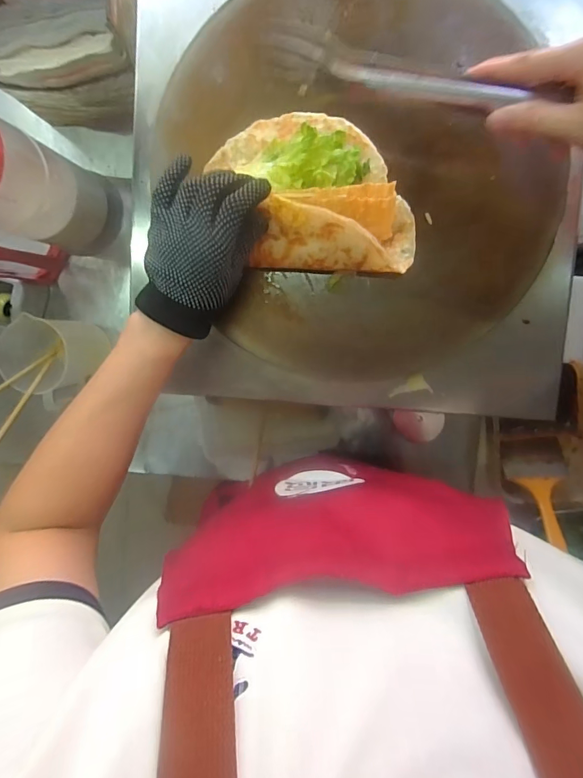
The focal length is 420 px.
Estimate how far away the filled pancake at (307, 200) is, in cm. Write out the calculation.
Edge pixels: (204, 172), (387, 172)
Physical size ≈ 16.2 cm
Apparent size = 387 - 204 = 183 px
Distance = focal length * physical size / apparent size = 420 * 16.2 / 183 = 37.2 cm
